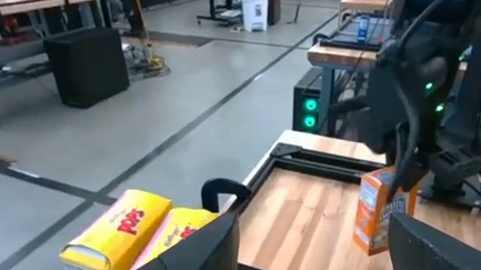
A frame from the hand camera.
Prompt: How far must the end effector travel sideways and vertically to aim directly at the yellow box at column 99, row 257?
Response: 5.0 inches left and 2.9 inches down to line up with the yellow box at column 99, row 257.

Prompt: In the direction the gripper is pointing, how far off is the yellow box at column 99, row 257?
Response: Roughly 3.6 inches ahead of the tips.

